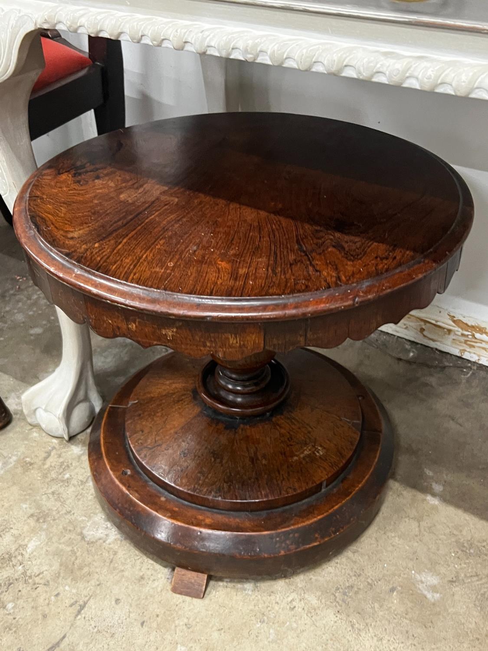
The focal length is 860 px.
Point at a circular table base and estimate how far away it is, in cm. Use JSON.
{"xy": [240, 527], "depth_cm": 132.7}
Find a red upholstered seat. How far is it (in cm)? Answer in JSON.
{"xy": [58, 63], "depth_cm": 160.1}
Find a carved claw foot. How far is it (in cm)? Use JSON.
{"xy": [66, 387], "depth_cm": 154.1}
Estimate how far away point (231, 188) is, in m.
1.236
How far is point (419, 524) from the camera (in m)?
1.429
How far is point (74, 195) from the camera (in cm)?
121.0
